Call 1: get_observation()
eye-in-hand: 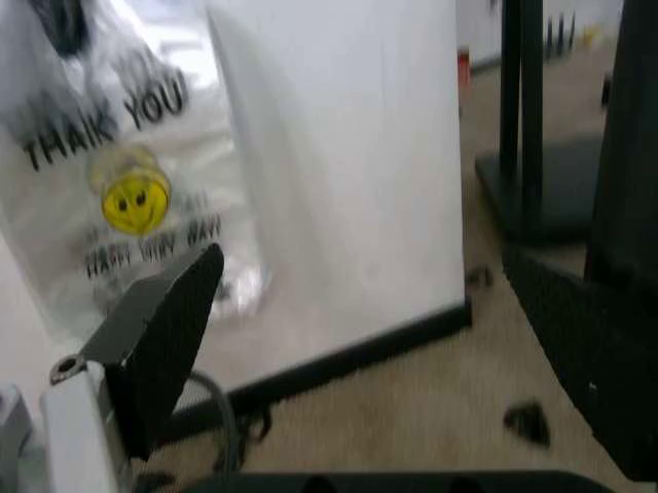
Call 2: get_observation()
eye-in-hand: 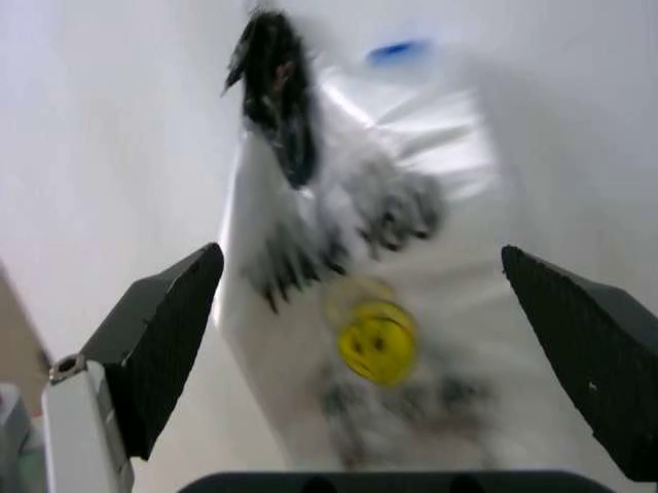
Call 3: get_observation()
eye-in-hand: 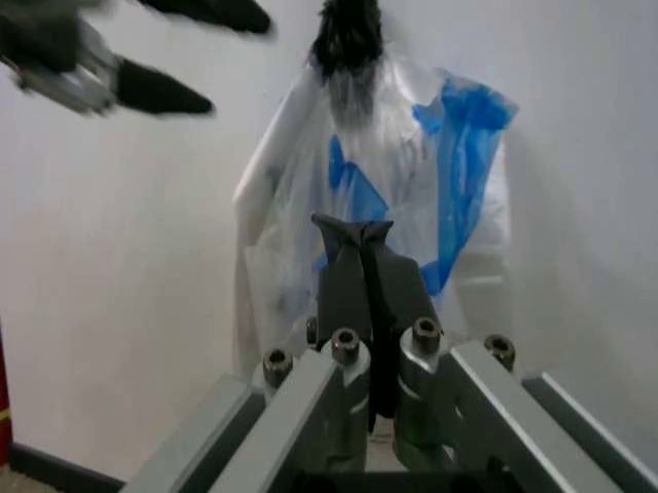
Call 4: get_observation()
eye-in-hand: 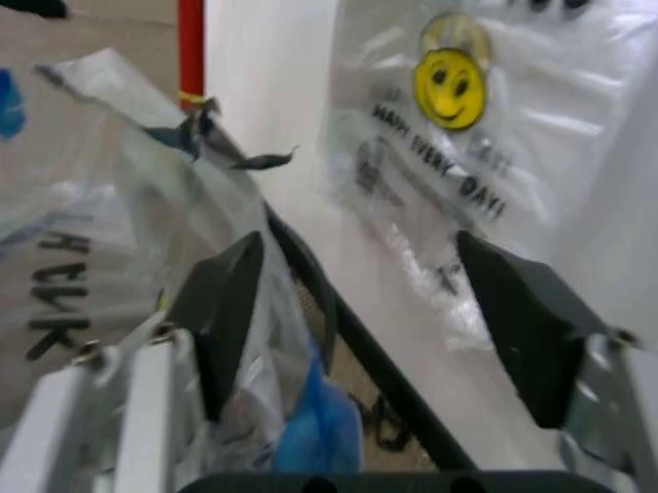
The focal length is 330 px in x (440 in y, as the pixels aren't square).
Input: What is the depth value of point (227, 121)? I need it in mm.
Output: 858 millimetres
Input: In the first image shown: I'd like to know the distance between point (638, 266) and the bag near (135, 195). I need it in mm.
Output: 665 millimetres
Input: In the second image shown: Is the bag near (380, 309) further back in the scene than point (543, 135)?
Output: yes
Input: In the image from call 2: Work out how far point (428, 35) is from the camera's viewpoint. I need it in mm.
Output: 287 millimetres
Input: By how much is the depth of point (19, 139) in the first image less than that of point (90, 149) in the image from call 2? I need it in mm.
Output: 117 millimetres
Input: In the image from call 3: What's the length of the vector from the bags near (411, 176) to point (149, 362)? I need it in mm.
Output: 490 millimetres
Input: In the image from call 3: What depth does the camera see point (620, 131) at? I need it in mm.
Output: 331 millimetres
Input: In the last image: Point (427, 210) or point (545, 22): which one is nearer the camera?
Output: point (545, 22)
